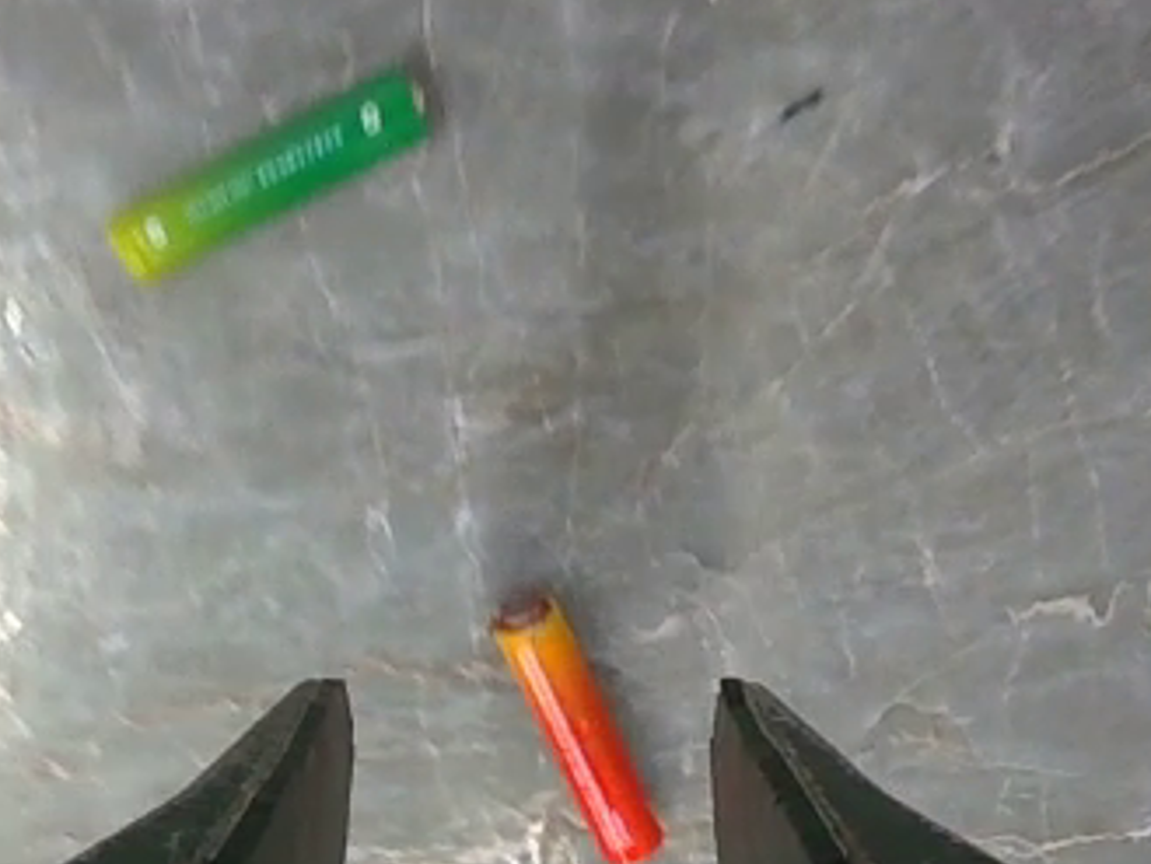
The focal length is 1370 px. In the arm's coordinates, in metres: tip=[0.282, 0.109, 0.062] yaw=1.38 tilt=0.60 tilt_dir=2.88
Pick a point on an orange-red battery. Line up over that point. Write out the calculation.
Orange-red battery: pixel (533, 634)
Where the gripper would land: (509, 563)
Error right in the image ≈ 0.004 m
Error up in the image ≈ -0.008 m
Image right, in the arm's axes = (cos(yaw), sin(yaw)) = (cos(1.38), sin(1.38)) = (0.190, 0.982)
Image up, in the arm's axes = (-sin(yaw), cos(yaw)) = (-0.982, 0.190)
Move = error right * image right + error up * image up = 0.004 * (0.190, 0.982) + (-0.008) * (-0.982, 0.190) = (0.009, 0.002) m
Target = tip + move = (0.282, 0.109) + (0.009, 0.002) = (0.291, 0.111) m
Distance to move = sqrt(0.009^2 + 0.002^2) = 0.009 m
Lined up before moving (within 0.02 m)? 0.009 < 0.02, so yes
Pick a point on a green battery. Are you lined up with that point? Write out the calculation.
Green battery: pixel (362, 127)
Where the gripper would land: (509, 563)
Error right in the image ≈ -0.018 m
Error up in the image ≈ 0.061 m
Image right, in the arm's axes = (cos(yaw), sin(yaw)) = (cos(1.38), sin(1.38)) = (0.190, 0.982)
Image up, in the arm's axes = (-sin(yaw), cos(yaw)) = (-0.982, 0.190)
Move = error right * image right + error up * image up = -0.018 * (0.190, 0.982) + 0.061 * (-0.982, 0.190) = (-0.063, -0.006) m
Target = tip + move = (0.282, 0.109) + (-0.063, -0.006) = (0.219, 0.103) m
Distance to move = sqrt((-0.063)^2 + (-0.006)^2) = 0.063 m
Lined up (within 0.02 m)? 0.063 >= 0.02, so no
